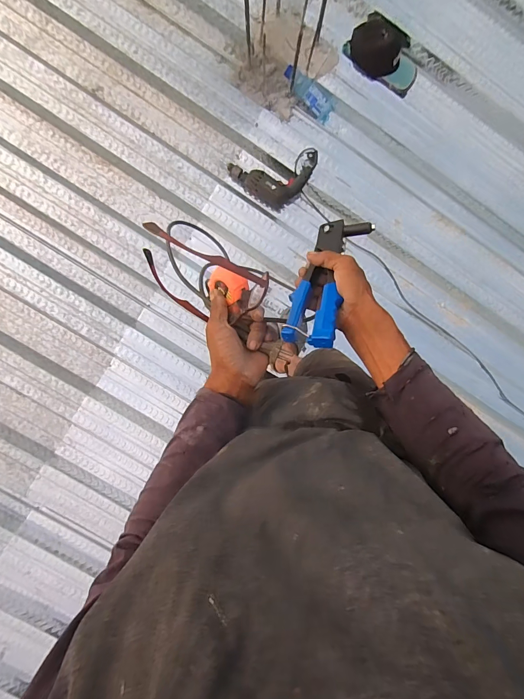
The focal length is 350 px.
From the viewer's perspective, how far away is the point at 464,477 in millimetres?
354

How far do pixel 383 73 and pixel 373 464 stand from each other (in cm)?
155.1

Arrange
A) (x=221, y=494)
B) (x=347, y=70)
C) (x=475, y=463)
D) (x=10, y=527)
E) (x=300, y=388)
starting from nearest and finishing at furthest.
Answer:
(x=221, y=494) → (x=475, y=463) → (x=300, y=388) → (x=347, y=70) → (x=10, y=527)

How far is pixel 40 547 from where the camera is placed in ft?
4.726

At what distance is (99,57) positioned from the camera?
1.313m

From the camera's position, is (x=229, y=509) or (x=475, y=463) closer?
(x=229, y=509)

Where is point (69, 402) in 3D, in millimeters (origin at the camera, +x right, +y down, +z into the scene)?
(-778, 214, 1391)

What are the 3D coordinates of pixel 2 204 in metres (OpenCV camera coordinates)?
(-1.015, -0.569, 1.351)

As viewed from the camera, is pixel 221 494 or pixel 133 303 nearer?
pixel 221 494

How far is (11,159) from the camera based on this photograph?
1.301m

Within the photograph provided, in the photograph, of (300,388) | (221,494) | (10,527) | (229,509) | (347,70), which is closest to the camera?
(229,509)

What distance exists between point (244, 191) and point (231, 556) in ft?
4.581

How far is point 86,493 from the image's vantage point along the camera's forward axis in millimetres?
1421

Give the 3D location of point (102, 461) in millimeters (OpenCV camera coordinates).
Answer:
(-681, 478, 1473)

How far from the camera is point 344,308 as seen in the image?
441 millimetres

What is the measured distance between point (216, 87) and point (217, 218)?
469 mm

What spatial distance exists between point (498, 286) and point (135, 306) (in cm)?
150.6

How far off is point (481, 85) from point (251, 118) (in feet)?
2.967

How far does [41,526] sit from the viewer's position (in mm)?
1444

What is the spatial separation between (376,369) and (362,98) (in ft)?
4.526

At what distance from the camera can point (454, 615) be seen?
0.175m

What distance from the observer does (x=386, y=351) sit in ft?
1.369

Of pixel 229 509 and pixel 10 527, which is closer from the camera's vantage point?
pixel 229 509
